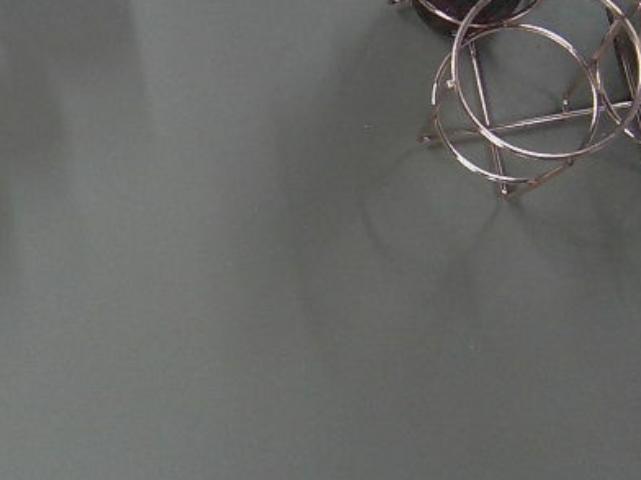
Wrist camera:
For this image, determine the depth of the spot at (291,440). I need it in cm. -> 44.2
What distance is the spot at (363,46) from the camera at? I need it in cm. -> 46.9
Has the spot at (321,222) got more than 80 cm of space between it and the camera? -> no
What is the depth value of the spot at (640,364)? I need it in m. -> 0.449
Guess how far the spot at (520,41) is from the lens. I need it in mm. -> 471
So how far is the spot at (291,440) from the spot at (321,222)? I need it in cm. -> 12.7
